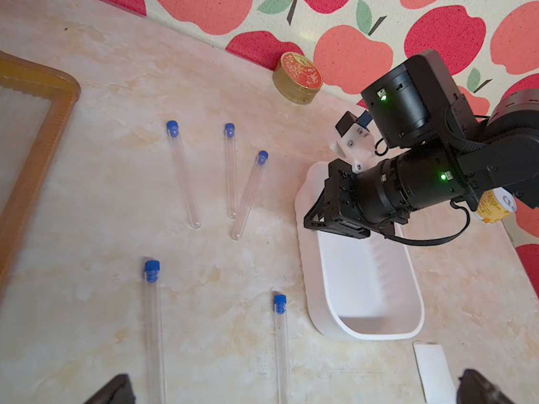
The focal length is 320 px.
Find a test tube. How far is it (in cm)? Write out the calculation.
Location: (178, 154)
Opposite edges: (170, 121), (196, 228)
Size in pixels = sqrt((196 - 170)^2 + (228 - 121)^2) = 110 px
Physical size: about 15.7 cm
Depth = focal length * physical size / size in pixels = 320 * 15.7 / 110 = 45.7 cm
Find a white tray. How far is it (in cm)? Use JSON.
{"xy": [364, 301], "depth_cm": 47.1}
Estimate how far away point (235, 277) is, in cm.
40.1
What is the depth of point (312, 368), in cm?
38.9
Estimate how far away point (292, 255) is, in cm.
45.7
